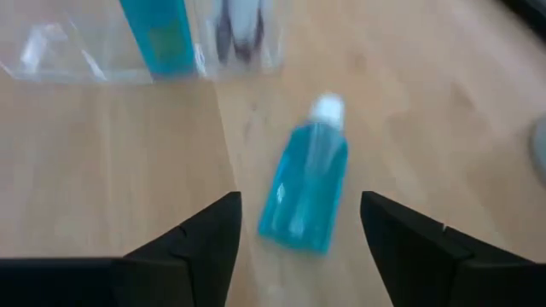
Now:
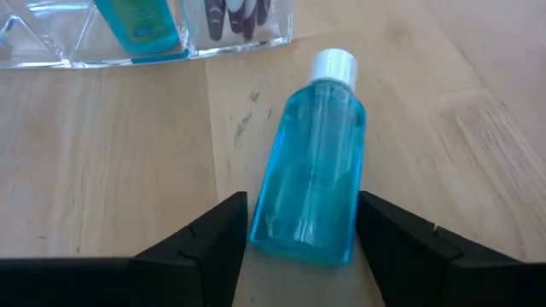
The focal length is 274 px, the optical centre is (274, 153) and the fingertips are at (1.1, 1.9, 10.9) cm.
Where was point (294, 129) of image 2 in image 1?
[294, 157]
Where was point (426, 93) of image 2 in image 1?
[377, 111]
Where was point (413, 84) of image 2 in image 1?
[368, 105]
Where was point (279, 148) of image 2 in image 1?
[282, 166]
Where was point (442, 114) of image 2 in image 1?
[387, 126]
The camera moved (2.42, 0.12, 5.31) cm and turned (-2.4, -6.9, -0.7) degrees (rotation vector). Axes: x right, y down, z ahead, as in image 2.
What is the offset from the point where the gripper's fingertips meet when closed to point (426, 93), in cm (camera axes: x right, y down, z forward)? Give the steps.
Match in image 1: (377, 111)
Lens distortion: small
Corrected for the turn = (377, 111) rotated by (2.4, 6.9, 0.7) degrees = (418, 98)
Disparity in x = 418 - 426 = -8 px, too small to triangulate
Depth by eye ~ 11.9 cm
Right of the camera = (x - centre x) * depth / focal length = (426 - 274) * 11.9 / 274 = 6.6 cm
Down from the camera = (y - centre y) * depth / focal length = (93 - 153) * 11.9 / 274 = -2.6 cm
Offset = (right, down, depth) - fingertips = (6.6, -2.6, 11.9) - (1.1, 1.9, 10.9) = (5.5, -4.5, 1.0) cm
Would closing now pinch that exact spot? no
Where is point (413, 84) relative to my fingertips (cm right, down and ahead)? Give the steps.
Match in image 1: (368, 105)
Lens distortion: small
Corrected for the turn = (368, 105) rotated by (2.4, 6.9, 0.7) degrees = (408, 92)
Disparity in y = 92 - 84 = 8 px, too small to triangulate
Depth by eye ~ 12.1 cm
Right of the camera = (x - centre x) * depth / focal length = (413 - 274) * 12.1 / 274 = 6.1 cm
Down from the camera = (y - centre y) * depth / focal length = (84 - 153) * 12.1 / 274 = -3.0 cm
Offset = (right, down, depth) - fingertips = (6.1, -3.0, 12.1) - (1.1, 1.9, 10.9) = (5.0, -4.9, 1.2) cm
Would closing now pinch that exact spot? no
